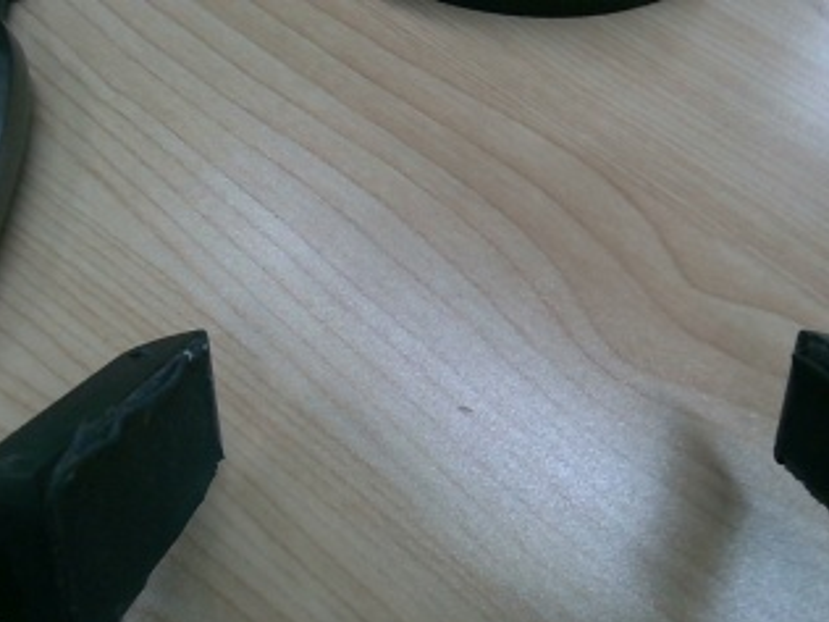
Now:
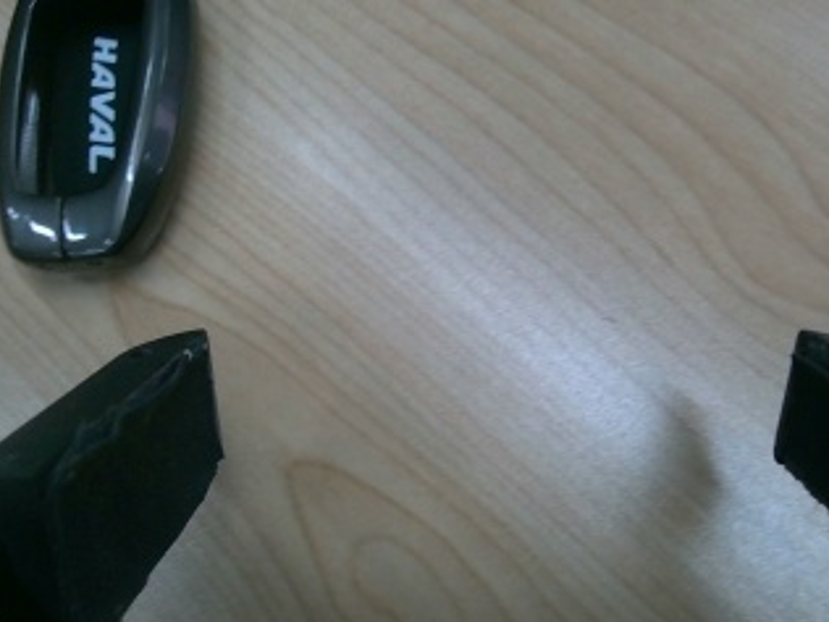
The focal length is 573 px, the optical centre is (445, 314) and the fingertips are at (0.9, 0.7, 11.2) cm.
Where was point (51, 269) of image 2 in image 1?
out of view
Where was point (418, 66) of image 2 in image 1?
[270, 145]
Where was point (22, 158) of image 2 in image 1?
out of view
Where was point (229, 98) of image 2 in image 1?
[60, 181]
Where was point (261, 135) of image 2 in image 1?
[91, 219]
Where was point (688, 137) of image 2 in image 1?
[549, 210]
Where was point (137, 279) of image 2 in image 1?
out of view
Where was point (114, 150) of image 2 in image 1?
out of view
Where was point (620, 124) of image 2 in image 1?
[479, 199]
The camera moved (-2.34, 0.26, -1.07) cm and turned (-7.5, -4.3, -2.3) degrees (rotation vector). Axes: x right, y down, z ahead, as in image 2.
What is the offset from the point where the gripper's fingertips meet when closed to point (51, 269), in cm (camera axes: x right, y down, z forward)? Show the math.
Same point in image 1: out of view, so can't triangulate
Depth by eye: about 12.1 cm
Right of the camera = (x - centre x) * depth / focal length = (51 - 445) * 12.1 / 573 = -8.3 cm
Down from the camera = (y - centre y) * depth / focal length = (269 - 314) * 12.1 / 573 = -1.0 cm
Offset = (right, down, depth) - fingertips = (-8.3, -1.0, 12.1) - (0.9, 0.7, 11.2) = (-9.2, -1.7, 0.9) cm
Between the fingers? no
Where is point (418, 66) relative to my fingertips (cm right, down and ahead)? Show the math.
Same point in image 1: (270, 145)
Lens distortion: small
With the camera's turn undone = (270, 145) rotated by (7.5, 4.3, 2.3) degrees = (317, 58)
Parallax in x = 317 - 418 = -101 px
Pixels from centre = 317 - 445 = -128 px
Depth = (focal length * move right - pixels from centre * move ahead) / parallax = (573 * (-2.34) - (-128) * (-1.07)) / (-101) = (-1340.82 - 136.96) / (-101) = -1477.78 / (-101) = 14.6 cm
Right of the camera = (x - centre x) * depth / focal length = (418 - 445) * 14.6 / 573 = -0.7 cm
Down from the camera = (y - centre y) * depth / focal length = (66 - 314) * 14.6 / 573 = -6.3 cm
Offset = (right, down, depth) - fingertips = (-0.7, -6.3, 14.6) - (0.9, 0.7, 11.2) = (-1.6, -7.0, 3.4) cm
Between the fingers? no
